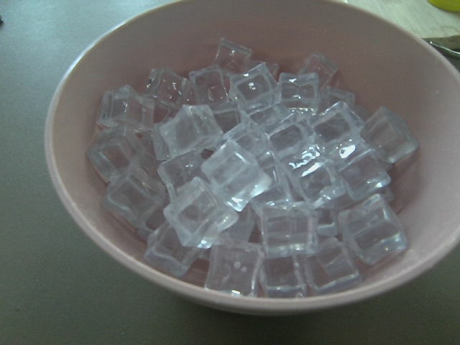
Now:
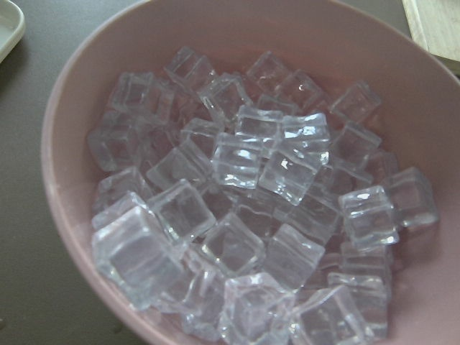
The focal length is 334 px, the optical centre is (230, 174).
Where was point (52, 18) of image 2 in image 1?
out of view
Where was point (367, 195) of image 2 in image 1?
moved
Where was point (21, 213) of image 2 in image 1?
out of view
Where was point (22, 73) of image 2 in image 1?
out of view
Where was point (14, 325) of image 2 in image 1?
out of view
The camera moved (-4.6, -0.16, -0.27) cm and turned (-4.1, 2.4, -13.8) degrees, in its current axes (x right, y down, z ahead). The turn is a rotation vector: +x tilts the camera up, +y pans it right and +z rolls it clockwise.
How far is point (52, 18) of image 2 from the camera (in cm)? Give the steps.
Match in image 1: out of view, so can't triangulate
Depth: about 28.6 cm
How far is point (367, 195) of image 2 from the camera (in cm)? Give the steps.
Match in image 1: it moved, so can't triangulate
Depth: about 20.1 cm
